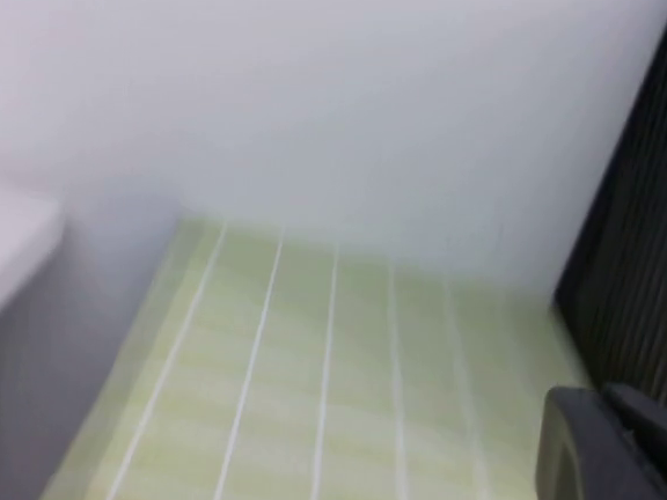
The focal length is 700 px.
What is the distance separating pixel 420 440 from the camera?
16.70 inches

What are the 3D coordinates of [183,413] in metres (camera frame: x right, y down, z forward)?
(-0.084, 0.092, 0.393)

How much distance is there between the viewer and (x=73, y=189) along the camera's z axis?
0.599 m

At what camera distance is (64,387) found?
27.05 inches

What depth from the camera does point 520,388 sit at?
0.499m

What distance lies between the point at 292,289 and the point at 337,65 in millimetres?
180

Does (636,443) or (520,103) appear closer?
(636,443)

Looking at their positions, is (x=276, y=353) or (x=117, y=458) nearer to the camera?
(x=117, y=458)

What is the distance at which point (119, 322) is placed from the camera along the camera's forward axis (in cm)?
65.9

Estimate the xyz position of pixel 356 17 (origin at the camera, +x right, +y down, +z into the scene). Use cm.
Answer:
(1.7, -17.6, 53.9)

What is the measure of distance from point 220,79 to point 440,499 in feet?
1.162

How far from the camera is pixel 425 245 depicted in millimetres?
635

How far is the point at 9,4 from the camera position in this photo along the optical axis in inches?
20.84

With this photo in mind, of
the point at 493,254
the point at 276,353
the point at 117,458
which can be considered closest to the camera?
the point at 117,458

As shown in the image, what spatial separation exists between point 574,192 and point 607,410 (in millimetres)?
544

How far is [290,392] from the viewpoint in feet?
1.416

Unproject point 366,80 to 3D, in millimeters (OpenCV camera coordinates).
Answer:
(26, -135, 562)

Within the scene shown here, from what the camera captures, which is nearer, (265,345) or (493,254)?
(265,345)

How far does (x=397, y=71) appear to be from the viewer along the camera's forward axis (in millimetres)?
559

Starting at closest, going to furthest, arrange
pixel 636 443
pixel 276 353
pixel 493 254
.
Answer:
pixel 636 443 < pixel 276 353 < pixel 493 254

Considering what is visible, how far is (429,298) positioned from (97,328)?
0.312m

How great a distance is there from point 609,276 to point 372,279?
7.27 inches

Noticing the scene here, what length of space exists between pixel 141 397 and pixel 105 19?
0.299 metres
